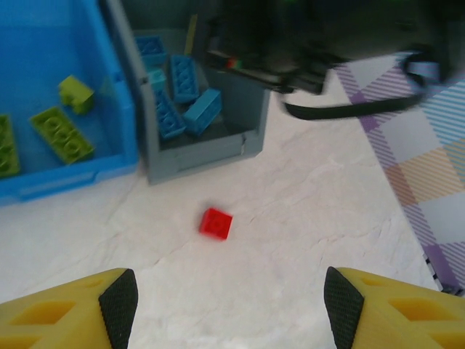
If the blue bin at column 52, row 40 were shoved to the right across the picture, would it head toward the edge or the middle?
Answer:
the middle
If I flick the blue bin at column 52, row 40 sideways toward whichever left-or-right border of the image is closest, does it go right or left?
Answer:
left
